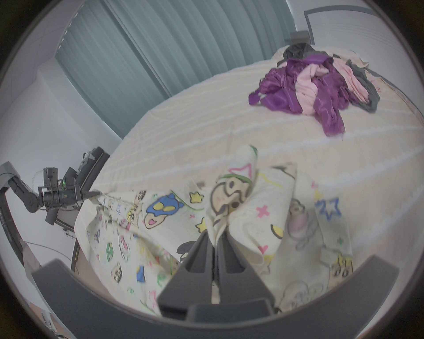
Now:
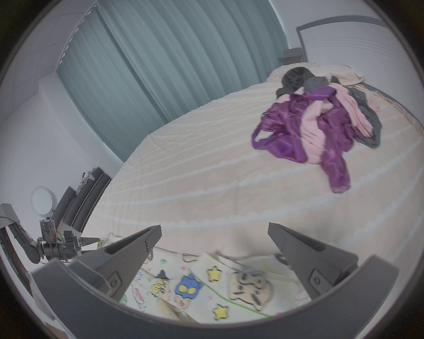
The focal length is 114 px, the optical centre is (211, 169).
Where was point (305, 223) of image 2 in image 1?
[300, 160]
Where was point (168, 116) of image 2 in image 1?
[168, 92]
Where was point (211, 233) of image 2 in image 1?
[202, 172]
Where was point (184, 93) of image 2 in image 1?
[186, 69]
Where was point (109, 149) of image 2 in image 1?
[110, 129]
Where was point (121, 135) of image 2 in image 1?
[121, 113]
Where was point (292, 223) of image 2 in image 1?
[286, 159]
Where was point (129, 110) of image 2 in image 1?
[130, 87]
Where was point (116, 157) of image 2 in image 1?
[117, 136]
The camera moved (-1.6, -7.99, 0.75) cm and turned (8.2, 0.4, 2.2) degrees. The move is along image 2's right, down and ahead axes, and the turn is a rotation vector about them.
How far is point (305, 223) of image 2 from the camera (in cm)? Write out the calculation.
In image 1: (300, 160)
Lens distortion: too large to triangulate
Depth by eye ≈ 13.1 cm
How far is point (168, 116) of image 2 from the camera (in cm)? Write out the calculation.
In image 1: (168, 92)
Lens distortion: too large to triangulate
Depth by eye ≈ 141.5 cm
